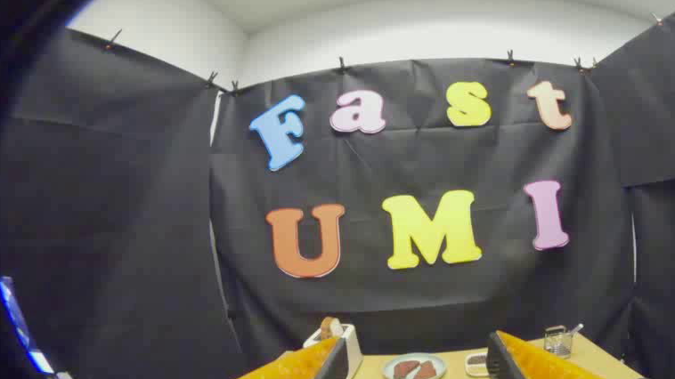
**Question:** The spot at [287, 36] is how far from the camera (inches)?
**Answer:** 60.7 inches.

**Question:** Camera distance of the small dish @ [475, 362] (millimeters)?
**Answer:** 660 millimeters.

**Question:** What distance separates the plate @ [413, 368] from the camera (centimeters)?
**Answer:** 68.0 centimeters.

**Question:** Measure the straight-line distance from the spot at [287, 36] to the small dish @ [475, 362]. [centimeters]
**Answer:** 204.3 centimeters.

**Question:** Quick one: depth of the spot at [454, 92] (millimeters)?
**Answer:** 1126 millimeters.

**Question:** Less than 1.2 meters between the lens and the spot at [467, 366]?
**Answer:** Yes.

